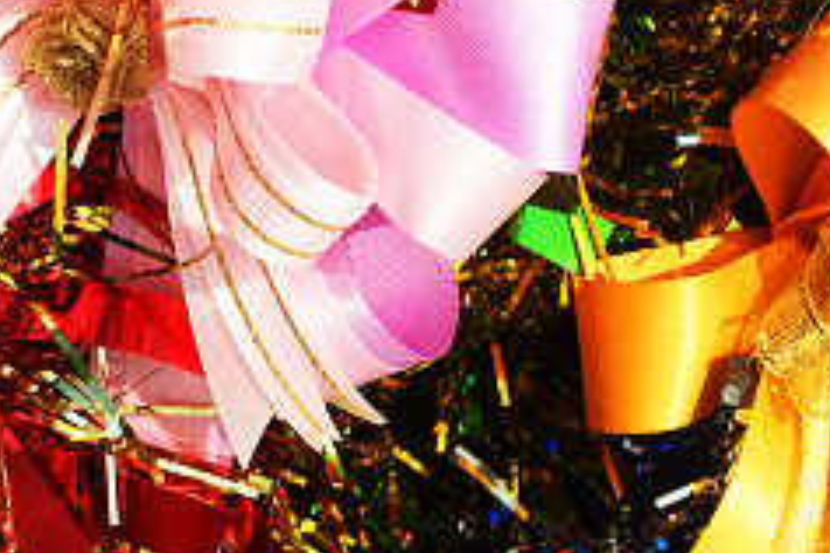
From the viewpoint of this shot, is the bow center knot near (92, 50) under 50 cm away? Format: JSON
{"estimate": true}

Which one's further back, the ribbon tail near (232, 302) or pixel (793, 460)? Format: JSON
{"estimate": "pixel (793, 460)"}

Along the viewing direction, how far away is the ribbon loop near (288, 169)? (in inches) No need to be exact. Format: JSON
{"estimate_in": 13}

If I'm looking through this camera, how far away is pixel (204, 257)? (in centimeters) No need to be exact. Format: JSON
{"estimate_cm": 34}

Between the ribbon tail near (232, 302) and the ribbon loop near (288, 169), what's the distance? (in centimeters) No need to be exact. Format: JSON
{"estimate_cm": 3}

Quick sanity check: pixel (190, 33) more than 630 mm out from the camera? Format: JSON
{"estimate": false}

